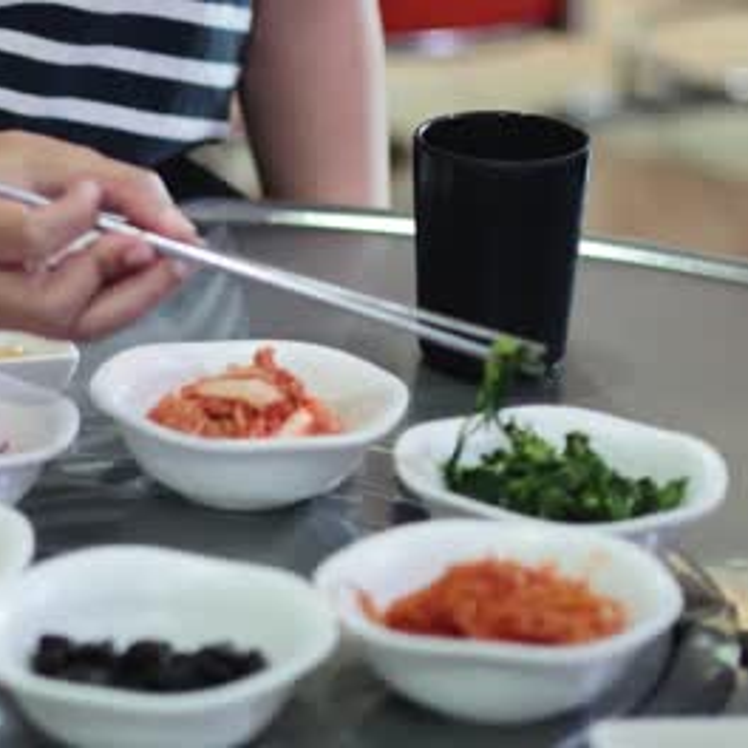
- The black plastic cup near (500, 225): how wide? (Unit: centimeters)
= 6.2
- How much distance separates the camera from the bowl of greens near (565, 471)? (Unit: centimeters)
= 116.1
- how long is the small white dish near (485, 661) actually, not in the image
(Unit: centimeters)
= 10.7
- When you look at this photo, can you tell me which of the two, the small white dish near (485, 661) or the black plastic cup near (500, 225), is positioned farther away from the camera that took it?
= black plastic cup
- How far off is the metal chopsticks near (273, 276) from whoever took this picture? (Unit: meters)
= 1.176
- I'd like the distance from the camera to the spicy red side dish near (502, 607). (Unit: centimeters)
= 106.8
